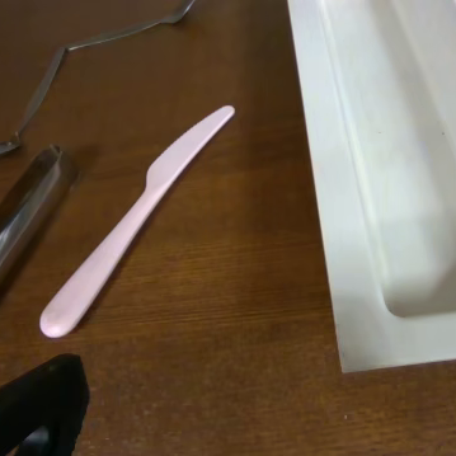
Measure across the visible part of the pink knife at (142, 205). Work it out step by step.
Actual span ≈ 16.4 cm
Opposite edges: (47, 334), (211, 114)
Apparent span = √((211 − 47)² + (334 − 114)²) = 274 px
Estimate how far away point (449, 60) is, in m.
0.24
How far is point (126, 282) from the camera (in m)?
0.22
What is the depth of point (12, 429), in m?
0.07
